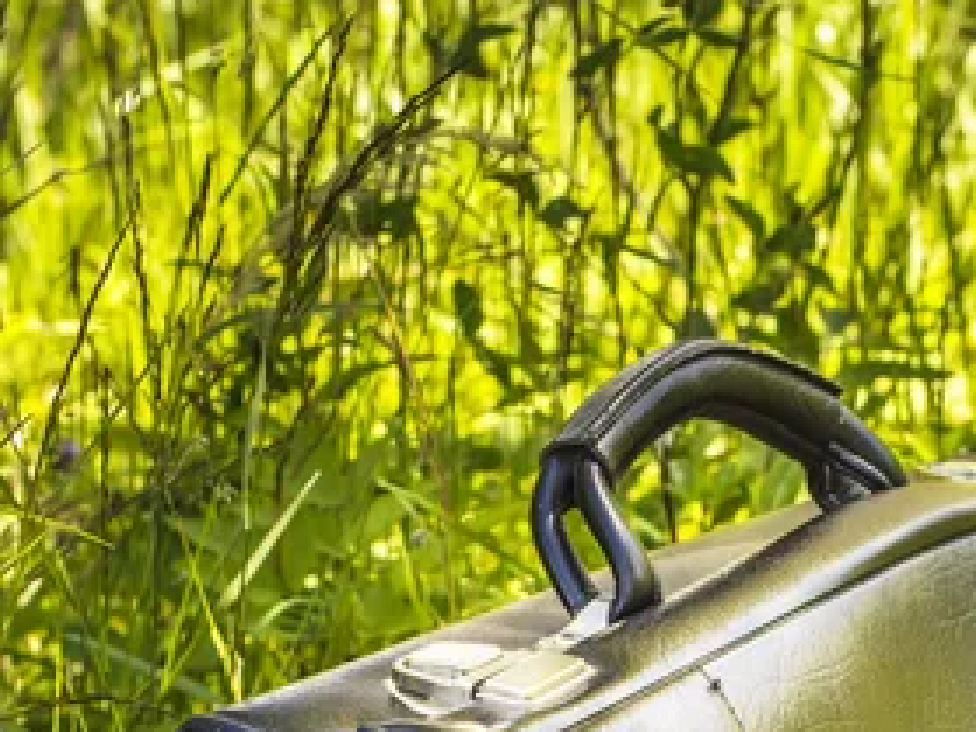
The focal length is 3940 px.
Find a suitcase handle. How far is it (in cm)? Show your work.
Position in the image: (666, 408)
Opposite edges: (533, 516), (837, 394)
Size in pixels = sqrt((837 - 533)**2 + (516 - 394)**2) = 328 px
Actual size ~ 11.5 cm
Distance = focal length * actual size / size in pixels = 3940 * 11.5 / 328 = 138.1 cm
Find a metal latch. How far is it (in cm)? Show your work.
Position in the image: (491, 674)
Opposite edges: (390, 684), (589, 667)
Size in pixels = sqrt((589 - 390)**2 + (684 - 667)**2) = 200 px
Actual size ~ 6.5 cm
Distance = focal length * actual size / size in pixels = 3940 * 6.5 / 200 = 128.1 cm
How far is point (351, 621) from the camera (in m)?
1.72
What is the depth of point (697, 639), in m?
1.32
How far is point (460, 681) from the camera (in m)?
1.28
